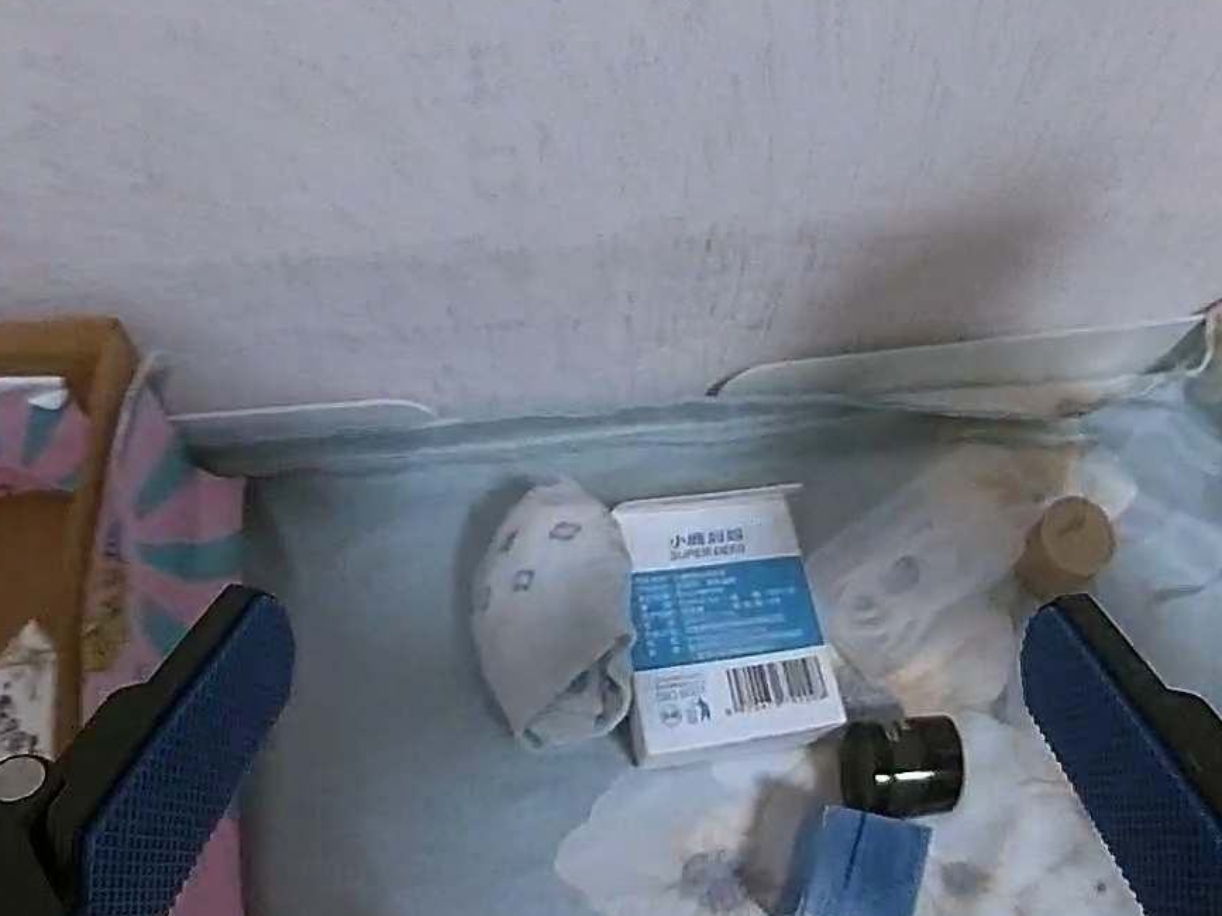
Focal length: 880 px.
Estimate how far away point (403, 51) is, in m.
0.19
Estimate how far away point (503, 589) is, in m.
0.31
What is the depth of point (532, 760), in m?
0.29
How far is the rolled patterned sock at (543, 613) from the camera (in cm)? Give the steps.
Physical size: about 5.9 cm
Edges: (469, 617), (630, 610)
Apparent size = sqrt((630 - 469)^2 + (617 - 610)^2) = 161 px
Depth = focal length * physical size / apparent size = 880 * 5.9 / 161 = 32.2 cm
